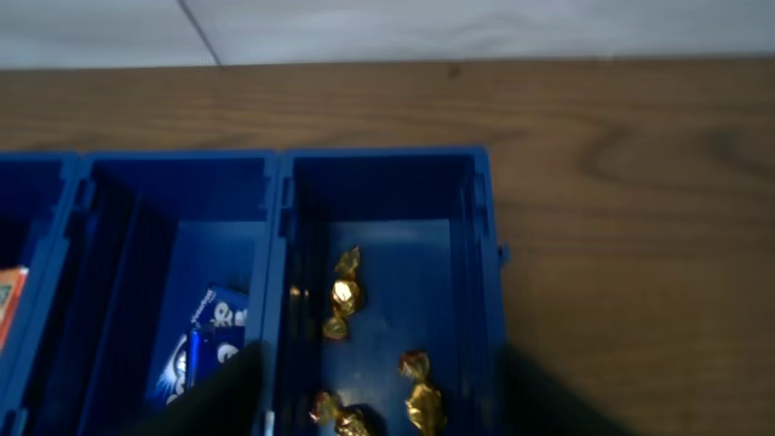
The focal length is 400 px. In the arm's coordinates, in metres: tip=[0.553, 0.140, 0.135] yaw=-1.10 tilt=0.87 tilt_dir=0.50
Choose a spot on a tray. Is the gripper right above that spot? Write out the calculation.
Tray: at (281, 242)
Going straight down, the gripper lands at: (394, 362)
Error right in the picture ~ -0.050 m
Error up in the picture ~ 0.047 m
Picture right, in the arm's axes = (cos(yaw), sin(yaw)) = (cos(-1.10), sin(-1.10)) = (0.454, -0.891)
Picture up, in the arm's axes = (-sin(yaw), cos(yaw)) = (0.891, 0.454)
Move = error right * picture right + error up * picture up = -0.050 * (0.454, -0.891) + 0.047 * (0.891, 0.454) = (0.019, 0.066) m
Goal = tip + move = (0.553, 0.140) + (0.019, 0.066) = (0.572, 0.206) m
Length of the move = sqrt(0.019**2 + 0.066**2) = 0.069 m
Lined up (within 0.02 m)? 0.069 >= 0.02, so no
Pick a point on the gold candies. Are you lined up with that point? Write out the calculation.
Gold candies: at (343, 297)
Going straight down, the gripper lands at: (394, 362)
Error right in the picture ~ -0.032 m
Error up in the picture ~ 0.035 m
Picture right, in the arm's axes = (cos(yaw), sin(yaw)) = (cos(-1.10), sin(-1.10)) = (0.454, -0.891)
Picture up, in the arm's axes = (-sin(yaw), cos(yaw)) = (0.891, 0.454)
Move = error right * picture right + error up * picture up = -0.032 * (0.454, -0.891) + 0.035 * (0.891, 0.454) = (0.017, 0.044) m
Goal = tip + move = (0.553, 0.140) + (0.017, 0.044) = (0.570, 0.184) m
Length of the move = sqrt(0.017**2 + 0.044**2) = 0.047 m
Lined up (within 0.02 m)? 0.047 >= 0.02, so no
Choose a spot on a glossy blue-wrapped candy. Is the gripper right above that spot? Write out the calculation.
Glossy blue-wrapped candy: at (207, 333)
Going straight down, the gripper lands at: (394, 362)
Error right in the picture ~ -0.098 m
Error up in the picture ~ 0.011 m
Picture right, in the arm's axes = (cos(yaw), sin(yaw)) = (cos(-1.10), sin(-1.10)) = (0.454, -0.891)
Picture up, in the arm's axes = (-sin(yaw), cos(yaw)) = (0.891, 0.454)
Move = error right * picture right + error up * picture up = -0.098 * (0.454, -0.891) + 0.011 * (0.891, 0.454) = (-0.035, 0.092) m
Goal = tip + move = (0.553, 0.140) + (-0.035, 0.092) = (0.518, 0.232) m
Length of the move = sqrt((-0.035)**2 + 0.092**2) = 0.098 m
Lined up (within 0.02 m)? 0.098 >= 0.02, so no
